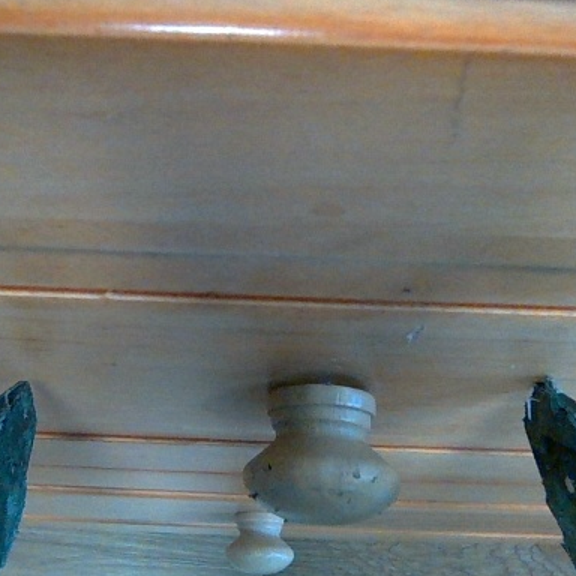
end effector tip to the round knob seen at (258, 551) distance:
14.3 centimetres
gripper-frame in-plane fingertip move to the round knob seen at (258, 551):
right: 0.5 centimetres, down: 13.0 centimetres
